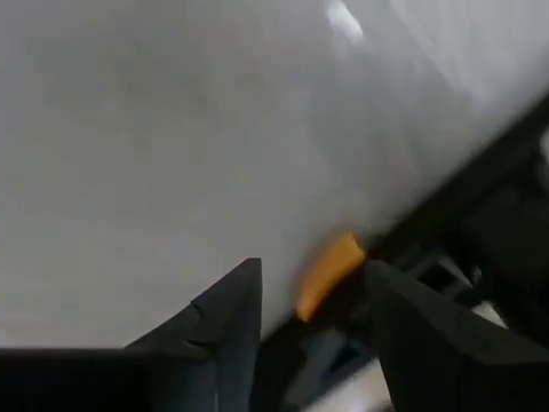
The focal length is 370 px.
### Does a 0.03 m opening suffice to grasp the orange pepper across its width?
yes

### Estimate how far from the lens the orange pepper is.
0.199 m

